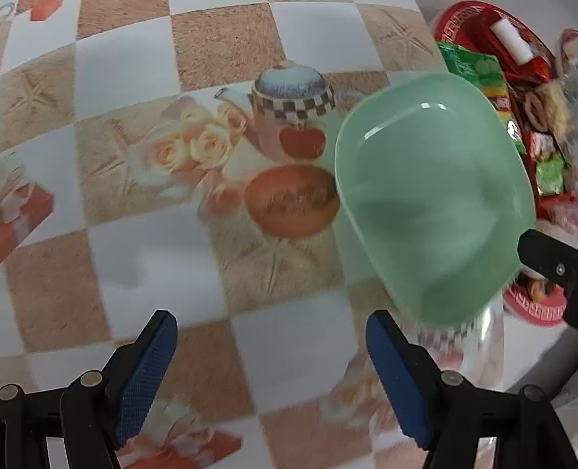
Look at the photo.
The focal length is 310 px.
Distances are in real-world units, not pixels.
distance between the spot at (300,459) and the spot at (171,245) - 16 cm
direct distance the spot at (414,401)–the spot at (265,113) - 16 cm
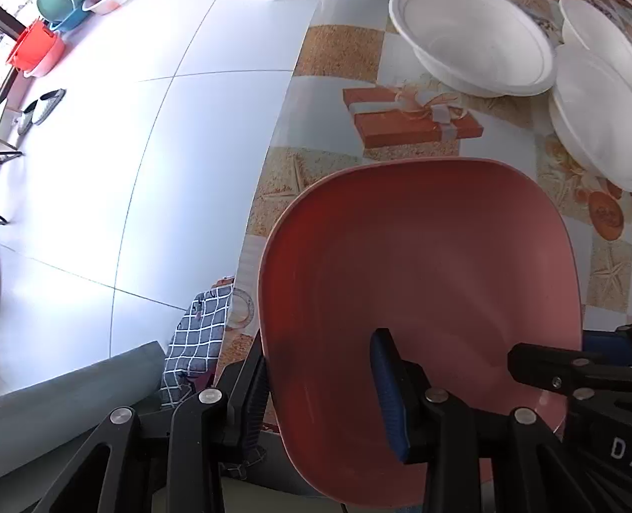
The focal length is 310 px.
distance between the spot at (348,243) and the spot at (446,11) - 24 cm
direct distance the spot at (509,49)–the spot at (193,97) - 90 cm
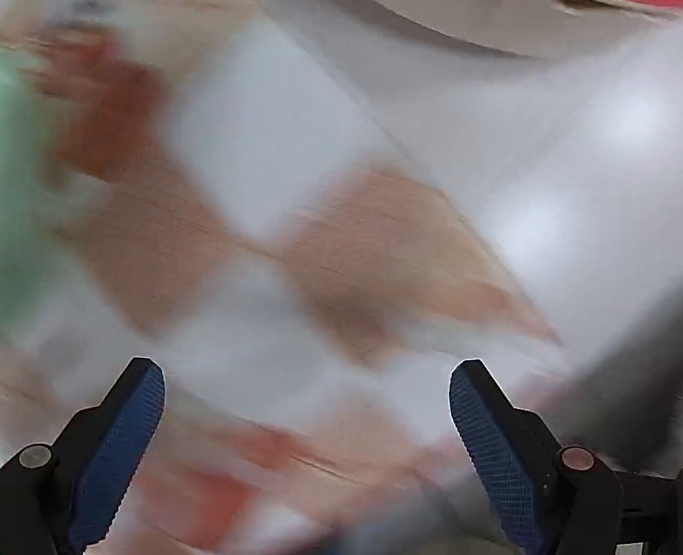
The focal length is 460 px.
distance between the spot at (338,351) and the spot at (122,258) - 10 cm
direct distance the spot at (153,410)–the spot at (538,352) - 15 cm
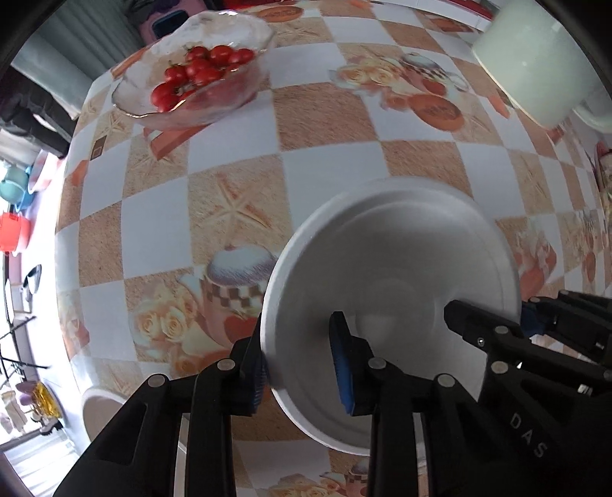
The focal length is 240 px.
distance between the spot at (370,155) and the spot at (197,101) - 11 cm
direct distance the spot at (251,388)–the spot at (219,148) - 15 cm
